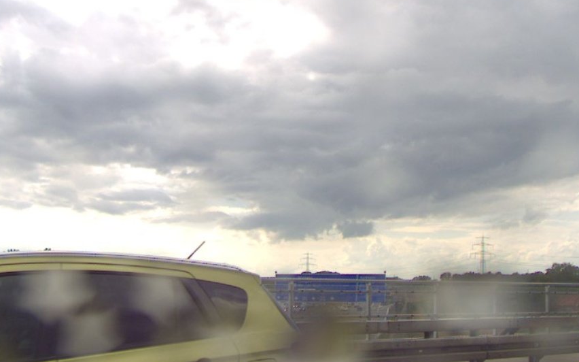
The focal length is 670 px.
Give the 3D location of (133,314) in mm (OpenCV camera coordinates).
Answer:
(-795, 649, 3299)

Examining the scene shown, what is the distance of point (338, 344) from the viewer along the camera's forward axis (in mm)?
3967

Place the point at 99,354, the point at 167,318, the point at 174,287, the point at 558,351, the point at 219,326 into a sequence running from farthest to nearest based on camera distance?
the point at 558,351 → the point at 167,318 → the point at 219,326 → the point at 174,287 → the point at 99,354

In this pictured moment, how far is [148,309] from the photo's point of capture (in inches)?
142

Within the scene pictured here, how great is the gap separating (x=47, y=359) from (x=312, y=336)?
1590 mm

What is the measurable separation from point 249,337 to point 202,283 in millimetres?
404

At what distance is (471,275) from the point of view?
14.5 metres

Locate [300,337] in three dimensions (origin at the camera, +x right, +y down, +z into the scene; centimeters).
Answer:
(6, 88, 389)

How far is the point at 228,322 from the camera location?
3.82 m

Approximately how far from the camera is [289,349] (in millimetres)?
3805

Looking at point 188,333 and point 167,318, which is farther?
point 167,318

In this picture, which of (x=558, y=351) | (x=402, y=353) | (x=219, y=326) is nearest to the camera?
(x=219, y=326)

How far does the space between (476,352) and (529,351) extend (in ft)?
4.97

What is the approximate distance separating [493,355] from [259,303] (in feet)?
28.7

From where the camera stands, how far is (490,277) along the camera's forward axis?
14836 mm

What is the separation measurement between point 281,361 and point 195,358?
0.54 m

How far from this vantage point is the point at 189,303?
3.95m

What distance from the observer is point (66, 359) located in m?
3.03

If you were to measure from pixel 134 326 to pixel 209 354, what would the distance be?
0.43 meters

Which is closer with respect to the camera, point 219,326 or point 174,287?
point 174,287

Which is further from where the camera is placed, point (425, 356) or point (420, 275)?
point (420, 275)

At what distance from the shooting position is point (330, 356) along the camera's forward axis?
3.88m

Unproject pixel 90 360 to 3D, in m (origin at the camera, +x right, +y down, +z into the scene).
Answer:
(-0.98, 0.85, 3.16)
